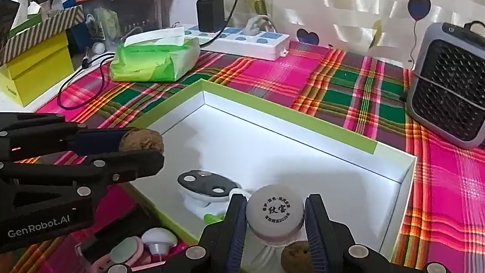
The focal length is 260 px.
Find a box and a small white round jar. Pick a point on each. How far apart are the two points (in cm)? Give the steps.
Box: pixel (286, 128), depth ≈ 25.8 cm
Small white round jar: pixel (274, 215), depth ≈ 11.3 cm
Difference across the image ≈ 4.5 cm
Depth difference = 25.8 − 11.3 = 14.5 cm
Total distance = √(difference across the image² + depth difference²) = √(4.5² + 14.5²) = 15.2 cm
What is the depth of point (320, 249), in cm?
8.3
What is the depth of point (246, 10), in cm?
49.3
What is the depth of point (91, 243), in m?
0.143
